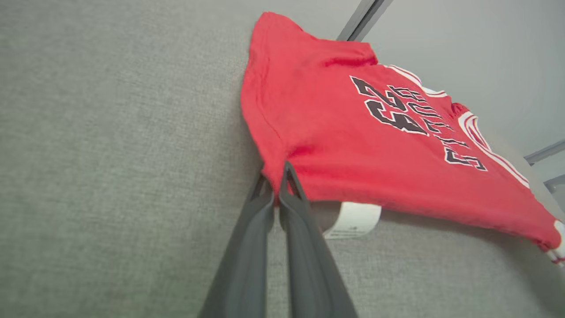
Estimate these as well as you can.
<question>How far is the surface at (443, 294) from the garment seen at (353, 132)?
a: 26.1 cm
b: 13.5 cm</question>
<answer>b: 13.5 cm</answer>
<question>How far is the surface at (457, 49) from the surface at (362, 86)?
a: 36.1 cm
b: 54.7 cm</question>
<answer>b: 54.7 cm</answer>
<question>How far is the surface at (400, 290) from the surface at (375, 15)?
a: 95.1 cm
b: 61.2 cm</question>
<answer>b: 61.2 cm</answer>
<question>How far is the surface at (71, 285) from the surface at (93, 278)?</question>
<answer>0.8 cm</answer>
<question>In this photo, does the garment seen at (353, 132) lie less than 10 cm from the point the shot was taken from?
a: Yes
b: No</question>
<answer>b: No</answer>
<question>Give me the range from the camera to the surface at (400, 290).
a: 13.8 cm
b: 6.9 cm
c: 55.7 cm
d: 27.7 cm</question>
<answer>a: 13.8 cm</answer>
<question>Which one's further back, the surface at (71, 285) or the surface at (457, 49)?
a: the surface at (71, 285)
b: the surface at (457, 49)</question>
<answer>b: the surface at (457, 49)</answer>
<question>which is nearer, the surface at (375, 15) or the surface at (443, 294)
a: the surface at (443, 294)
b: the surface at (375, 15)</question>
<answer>a: the surface at (443, 294)</answer>
